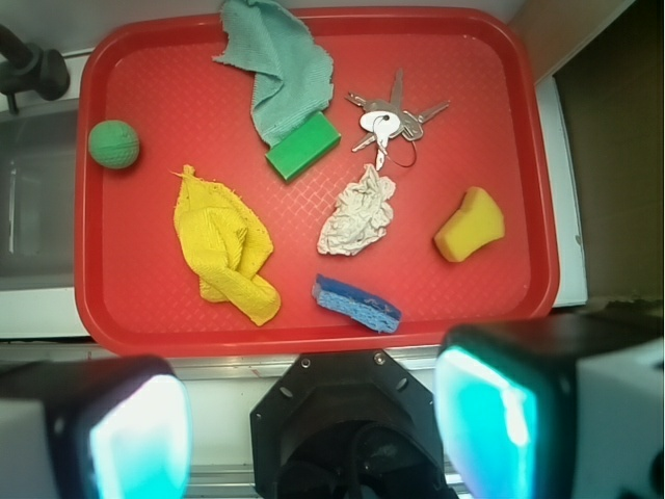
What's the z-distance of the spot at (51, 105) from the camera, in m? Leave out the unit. 0.318
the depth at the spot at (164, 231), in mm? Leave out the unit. 301
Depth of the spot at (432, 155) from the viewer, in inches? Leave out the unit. 12.2
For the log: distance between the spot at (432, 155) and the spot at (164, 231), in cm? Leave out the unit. 25.1
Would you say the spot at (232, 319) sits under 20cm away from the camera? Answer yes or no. no
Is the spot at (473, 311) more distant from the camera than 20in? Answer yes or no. no
